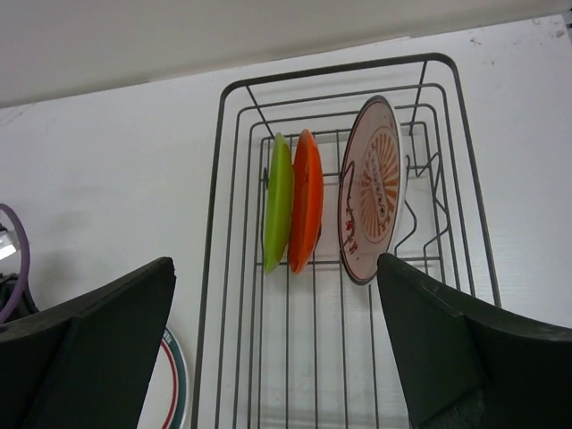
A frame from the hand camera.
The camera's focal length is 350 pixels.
Question: Tell me which is farther from the gripper's fingertips, the dish rack located at column 295, row 353 or the plain lime green plate located at column 281, row 180.
Answer: dish rack

Question: If the robot picked up the orange plate located at column 308, row 178 and carried it over to the dish rack located at column 295, row 353, would it move up or down in the image?
Answer: down

Question: do the fingertips overshoot the orange plate located at column 308, row 178 when the gripper goes 300 millimeters forward? True or false?
Answer: True.

